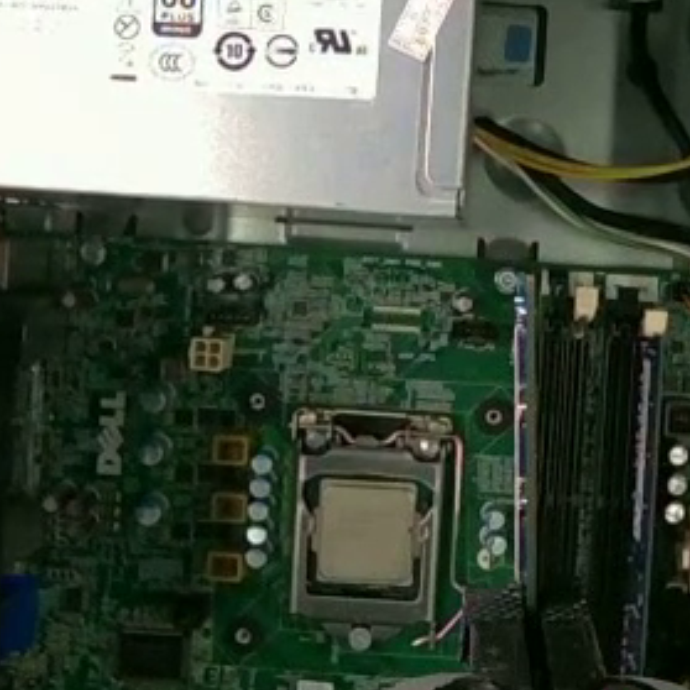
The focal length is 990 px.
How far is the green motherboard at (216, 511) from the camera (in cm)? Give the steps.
Actual span ≈ 15.3 cm
Endpoints: (31, 502), (515, 528)
Span in pixels = √((515 - 31)² + (528 - 502)²) = 485 px
Distance from the camera = focal length × actual span / span in pixels = 990 × 15.3 / 485 = 31.2 cm
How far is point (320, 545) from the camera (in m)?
0.304
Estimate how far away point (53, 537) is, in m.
0.310
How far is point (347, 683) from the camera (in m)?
0.306
